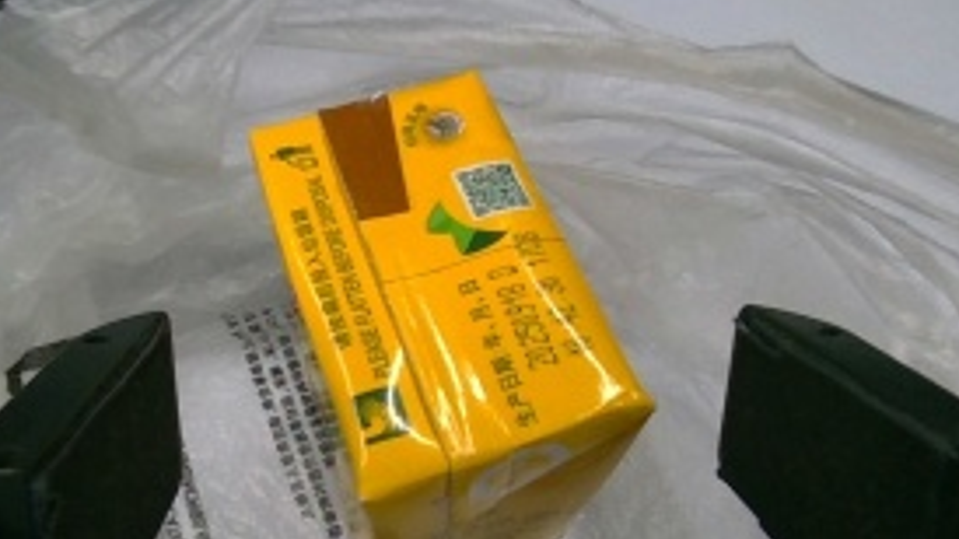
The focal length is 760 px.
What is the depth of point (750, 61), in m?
0.138
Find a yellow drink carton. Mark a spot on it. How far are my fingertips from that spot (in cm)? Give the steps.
Where the fingertips would meet: at (447, 346), depth ≈ 11.2 cm
Yellow drink carton: at (495, 404), depth ≈ 9.6 cm
Forward = object depth - fingertip depth = 9.6 - 11.2 = -1.6 cm
Right of the fingertips ≈ 0.5 cm
Down from the fingertips ≈ 0.6 cm
Total distance = √(forward² + right² + down²) = √((-1.6)² + 0.5² + 0.6²) = 1.8 cm
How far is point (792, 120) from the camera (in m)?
0.141
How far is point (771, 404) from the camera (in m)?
0.087
